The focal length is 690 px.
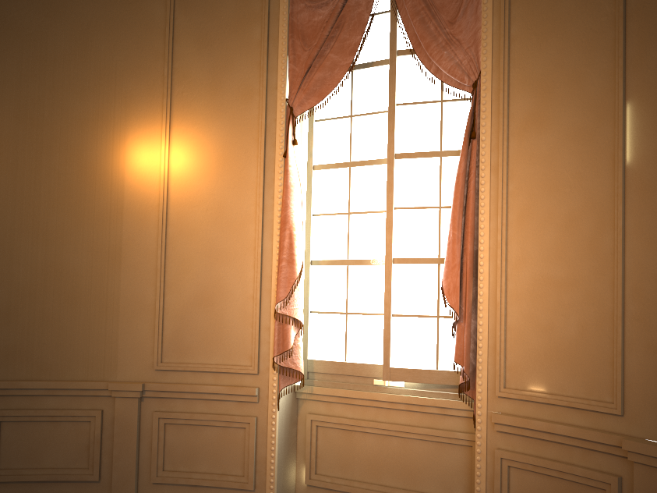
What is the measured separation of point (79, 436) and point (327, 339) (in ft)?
5.57

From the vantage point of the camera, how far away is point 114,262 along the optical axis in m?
4.57

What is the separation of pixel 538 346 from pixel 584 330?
271mm

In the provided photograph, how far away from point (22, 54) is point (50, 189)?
89 cm

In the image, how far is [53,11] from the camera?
4696 millimetres

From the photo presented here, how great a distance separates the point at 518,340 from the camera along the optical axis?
338 centimetres

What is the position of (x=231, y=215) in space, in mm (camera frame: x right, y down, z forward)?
(-611, -194, 4462)

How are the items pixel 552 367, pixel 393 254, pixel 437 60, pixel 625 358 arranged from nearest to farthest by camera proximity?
pixel 625 358
pixel 552 367
pixel 437 60
pixel 393 254

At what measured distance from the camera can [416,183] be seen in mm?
4040

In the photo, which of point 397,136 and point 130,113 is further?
point 130,113

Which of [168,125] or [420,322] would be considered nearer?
[420,322]

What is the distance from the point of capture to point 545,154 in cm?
333

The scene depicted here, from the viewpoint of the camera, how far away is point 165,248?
4542 mm

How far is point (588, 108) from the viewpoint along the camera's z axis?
10.3 ft

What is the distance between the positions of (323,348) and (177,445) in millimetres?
1103

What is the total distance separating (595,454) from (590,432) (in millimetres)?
114

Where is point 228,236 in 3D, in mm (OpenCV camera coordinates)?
(-630, -60, 4455)

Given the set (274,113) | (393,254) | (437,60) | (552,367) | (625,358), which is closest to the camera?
(625,358)

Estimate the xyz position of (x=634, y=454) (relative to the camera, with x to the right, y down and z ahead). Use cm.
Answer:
(126, 86, 276)

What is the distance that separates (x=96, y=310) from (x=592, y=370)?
3085 mm

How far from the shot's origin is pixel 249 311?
4372mm

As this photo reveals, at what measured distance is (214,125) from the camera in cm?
454

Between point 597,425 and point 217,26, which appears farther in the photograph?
point 217,26
